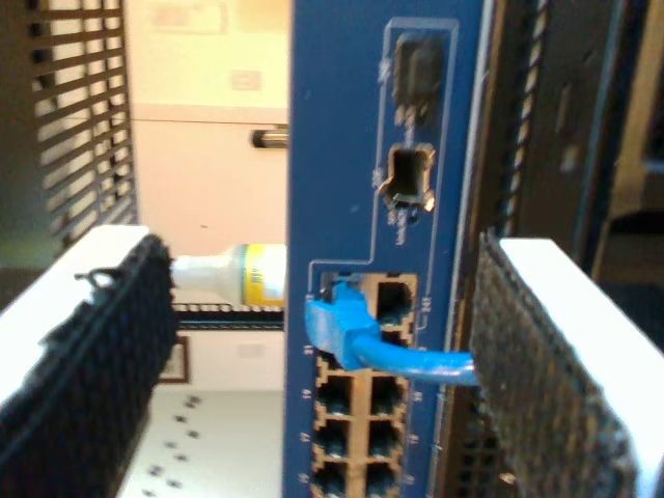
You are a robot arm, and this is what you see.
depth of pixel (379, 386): 180 mm
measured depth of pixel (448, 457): 177 mm
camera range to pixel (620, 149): 139 mm
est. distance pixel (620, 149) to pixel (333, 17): 69 mm
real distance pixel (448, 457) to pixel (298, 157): 93 mm
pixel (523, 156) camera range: 140 mm
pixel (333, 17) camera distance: 140 mm
